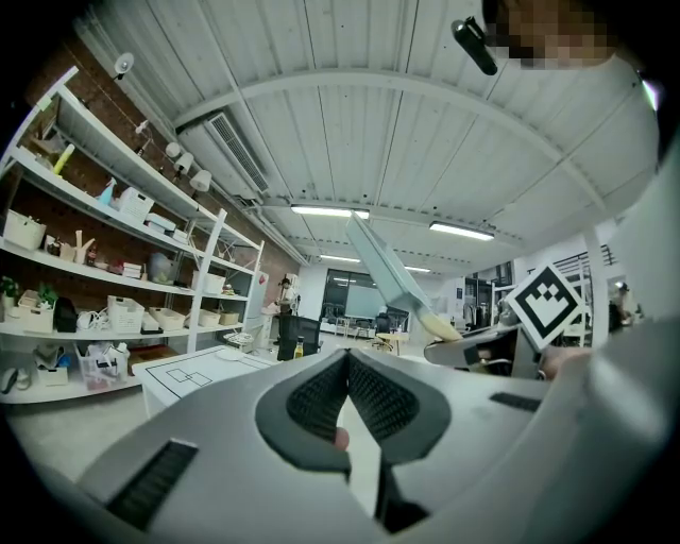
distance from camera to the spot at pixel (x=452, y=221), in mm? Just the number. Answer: 2595
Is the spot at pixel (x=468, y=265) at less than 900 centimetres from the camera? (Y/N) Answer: Y
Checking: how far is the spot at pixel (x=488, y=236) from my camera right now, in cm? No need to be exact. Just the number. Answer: 210
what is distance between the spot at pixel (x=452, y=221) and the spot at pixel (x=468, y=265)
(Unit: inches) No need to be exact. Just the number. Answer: 110
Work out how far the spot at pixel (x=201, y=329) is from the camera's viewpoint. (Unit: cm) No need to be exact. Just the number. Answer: 147
